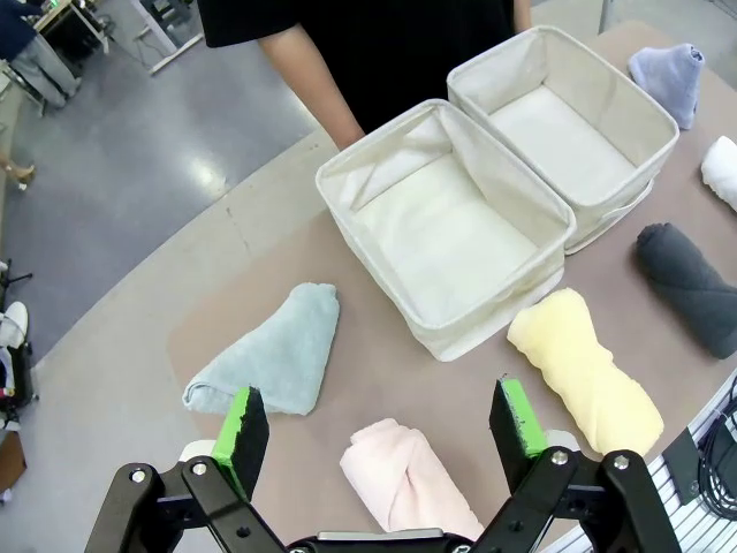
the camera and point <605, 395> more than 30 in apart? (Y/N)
N.
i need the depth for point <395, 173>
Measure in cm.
About 62.9 cm.
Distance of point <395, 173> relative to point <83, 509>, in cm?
About 217.6 cm.
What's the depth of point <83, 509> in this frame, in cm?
About 152.9 cm.
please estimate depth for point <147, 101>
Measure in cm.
About 246.2 cm.
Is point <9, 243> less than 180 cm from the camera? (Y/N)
N.
